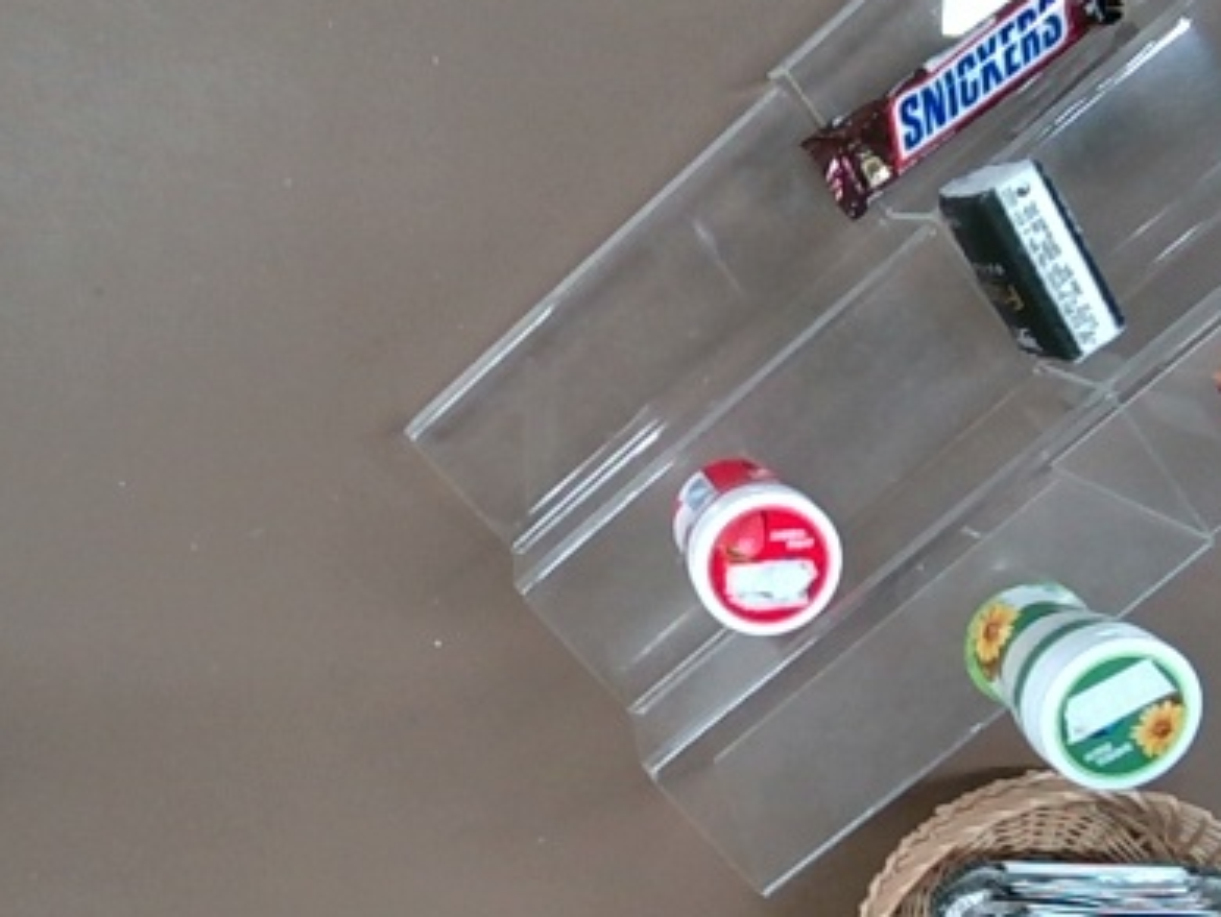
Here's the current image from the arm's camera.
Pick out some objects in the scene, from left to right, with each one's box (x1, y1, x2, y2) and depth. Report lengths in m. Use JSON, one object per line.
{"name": "white jar with red label", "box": [673, 457, 842, 635], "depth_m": 0.396}
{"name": "chocolate bar", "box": [939, 160, 1124, 360], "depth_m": 0.428}

